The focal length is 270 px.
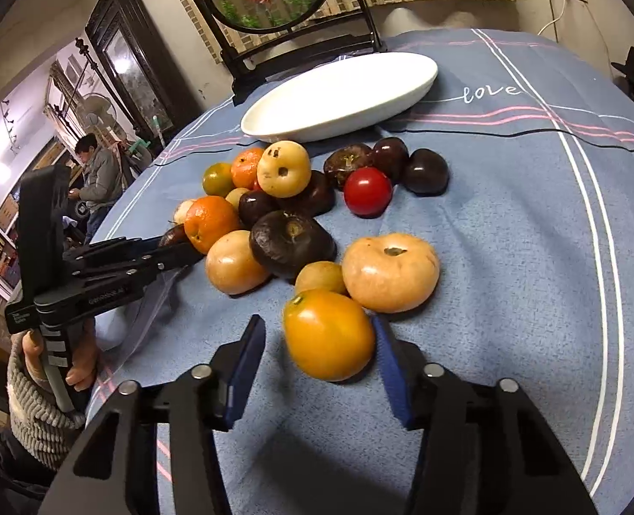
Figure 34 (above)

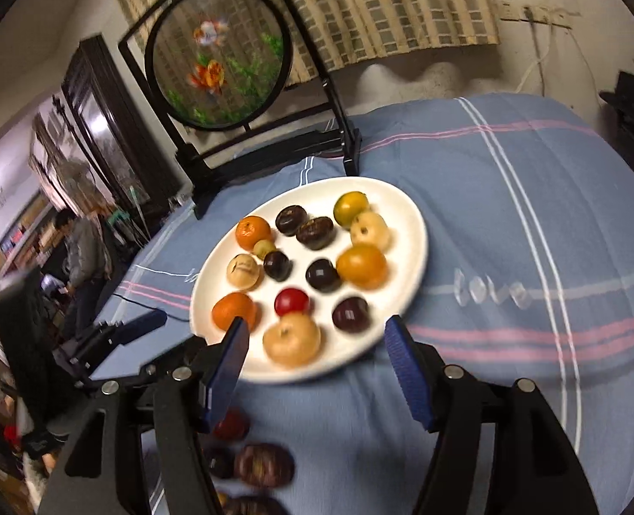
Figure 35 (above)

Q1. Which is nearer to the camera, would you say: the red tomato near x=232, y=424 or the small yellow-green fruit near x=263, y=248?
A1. the red tomato

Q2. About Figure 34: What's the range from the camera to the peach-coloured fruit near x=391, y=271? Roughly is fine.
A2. 10 cm

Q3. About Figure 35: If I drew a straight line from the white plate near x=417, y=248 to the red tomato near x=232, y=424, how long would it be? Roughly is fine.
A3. 20 cm

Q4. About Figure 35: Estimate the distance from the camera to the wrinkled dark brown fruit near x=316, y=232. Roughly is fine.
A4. 27 cm

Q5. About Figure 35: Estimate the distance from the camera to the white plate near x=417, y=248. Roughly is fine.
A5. 20 cm

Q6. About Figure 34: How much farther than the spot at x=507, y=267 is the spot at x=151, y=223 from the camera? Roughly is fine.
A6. 19 cm

